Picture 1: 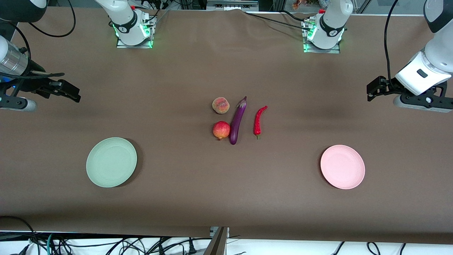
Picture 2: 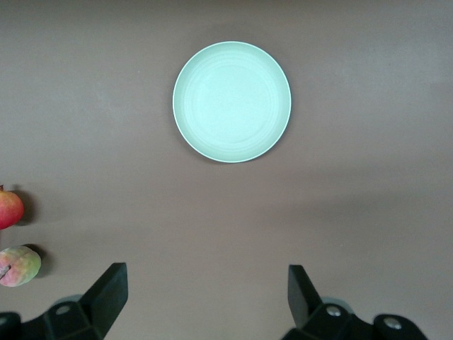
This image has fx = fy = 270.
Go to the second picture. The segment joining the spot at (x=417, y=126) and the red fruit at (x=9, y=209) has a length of 829 millimetres.
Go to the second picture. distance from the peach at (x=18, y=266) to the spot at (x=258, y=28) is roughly 659 millimetres
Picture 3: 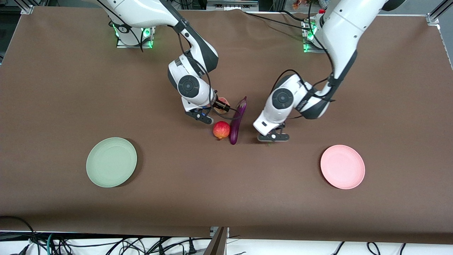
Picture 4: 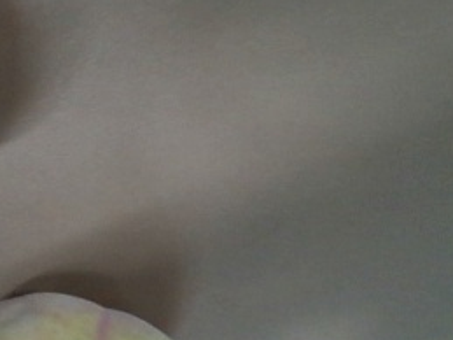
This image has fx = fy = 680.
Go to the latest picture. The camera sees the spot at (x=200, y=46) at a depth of 179 millimetres.
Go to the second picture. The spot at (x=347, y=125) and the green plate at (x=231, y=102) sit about 239 millimetres from each other.
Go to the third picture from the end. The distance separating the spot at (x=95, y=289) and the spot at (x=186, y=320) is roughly 579 millimetres.
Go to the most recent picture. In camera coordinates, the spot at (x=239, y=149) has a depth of 189 millimetres.
